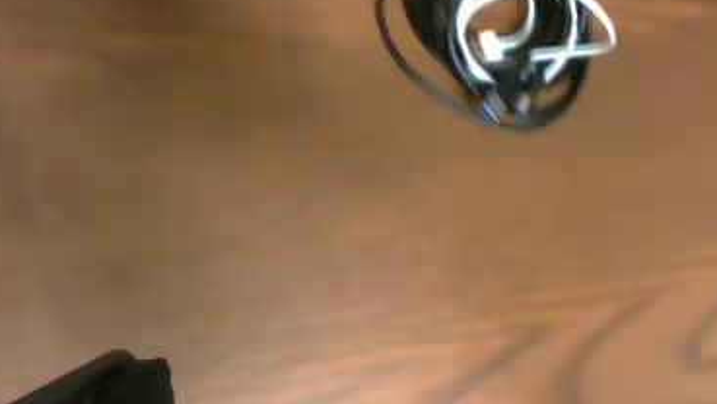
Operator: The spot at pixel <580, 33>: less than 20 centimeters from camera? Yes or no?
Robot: no
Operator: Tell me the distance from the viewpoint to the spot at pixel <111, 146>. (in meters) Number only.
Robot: 0.330
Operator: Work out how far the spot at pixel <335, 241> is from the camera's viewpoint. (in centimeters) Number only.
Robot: 34.7
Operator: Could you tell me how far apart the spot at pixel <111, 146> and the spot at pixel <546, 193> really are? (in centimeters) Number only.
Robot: 24.4
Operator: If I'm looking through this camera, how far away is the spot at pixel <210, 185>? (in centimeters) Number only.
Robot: 33.8
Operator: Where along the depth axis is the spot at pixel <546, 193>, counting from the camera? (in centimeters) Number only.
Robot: 38.3
